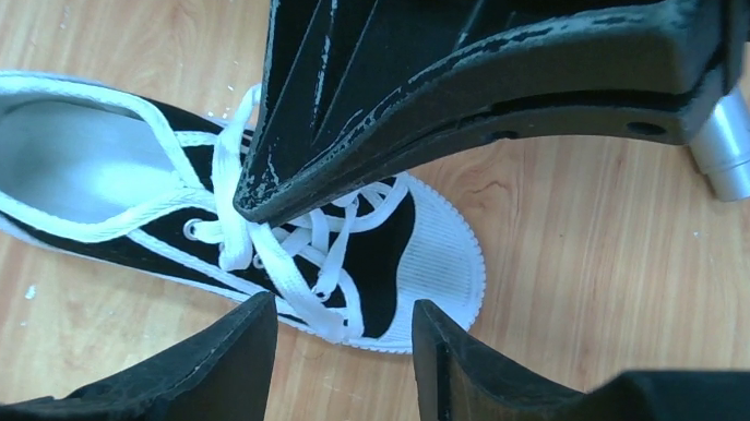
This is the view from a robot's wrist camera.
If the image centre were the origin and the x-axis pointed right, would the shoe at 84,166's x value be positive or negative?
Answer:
negative
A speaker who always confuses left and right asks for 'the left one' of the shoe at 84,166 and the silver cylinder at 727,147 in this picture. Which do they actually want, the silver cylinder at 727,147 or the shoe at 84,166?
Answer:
the silver cylinder
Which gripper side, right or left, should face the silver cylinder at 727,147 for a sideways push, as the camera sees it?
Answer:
right
